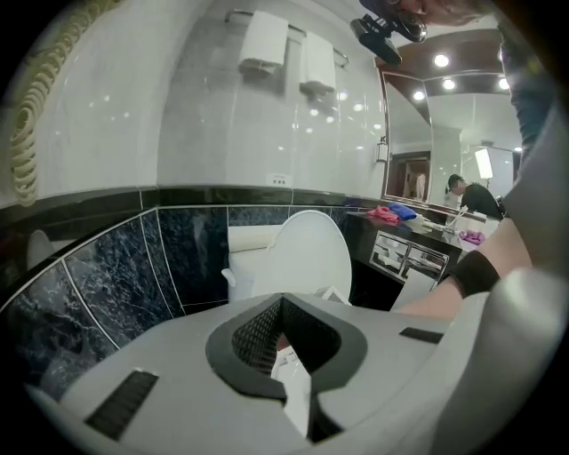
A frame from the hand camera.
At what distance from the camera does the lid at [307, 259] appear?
0.356 m
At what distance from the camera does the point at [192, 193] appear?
0.361 m
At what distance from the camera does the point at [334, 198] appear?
0.605 m
